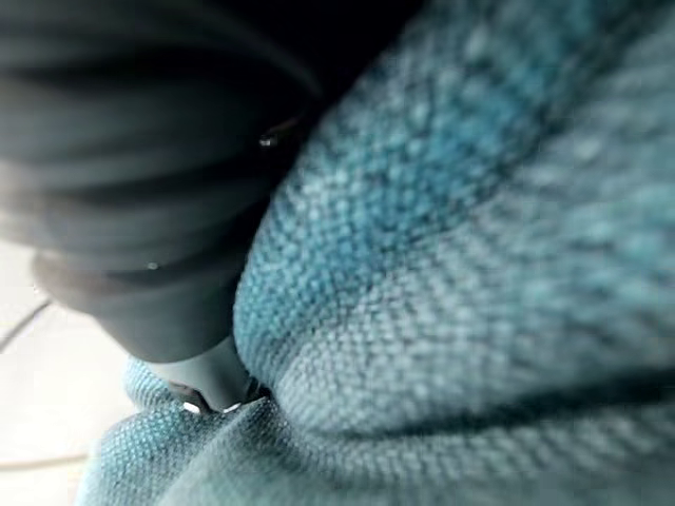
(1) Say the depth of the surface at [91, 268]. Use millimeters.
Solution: About 66 mm from the camera.
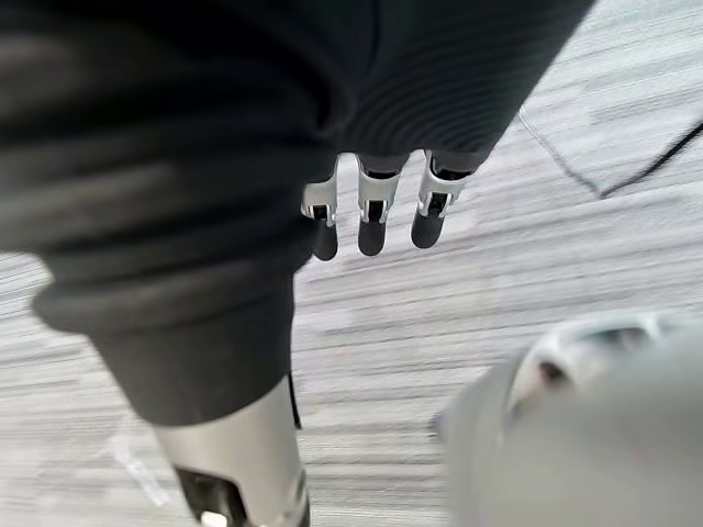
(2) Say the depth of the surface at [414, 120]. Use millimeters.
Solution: About 76 mm from the camera.
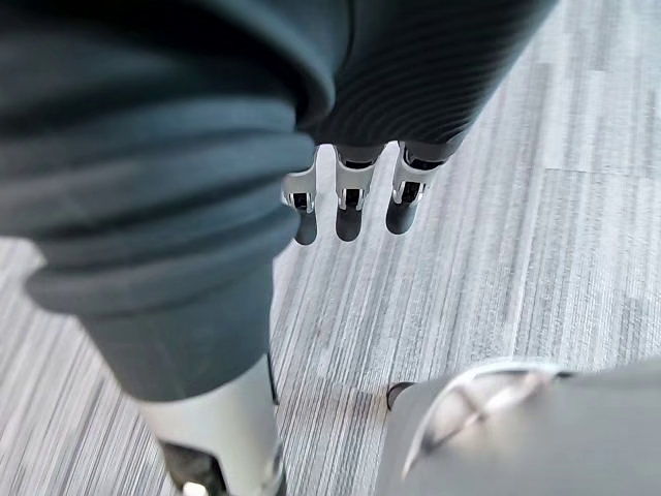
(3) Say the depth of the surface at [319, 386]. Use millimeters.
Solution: About 579 mm from the camera.
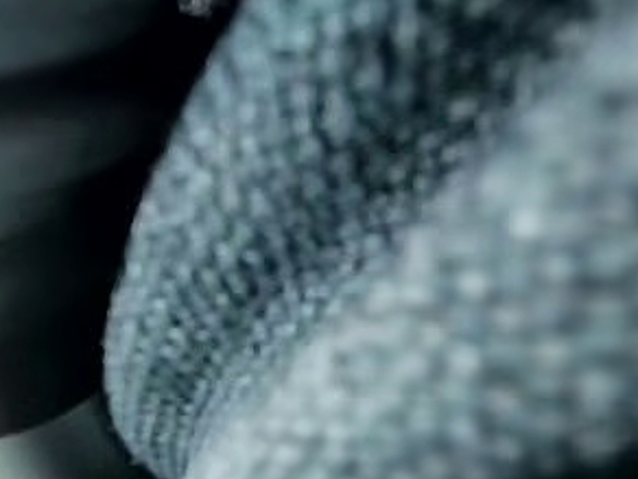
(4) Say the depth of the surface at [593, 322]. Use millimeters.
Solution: About 76 mm from the camera.
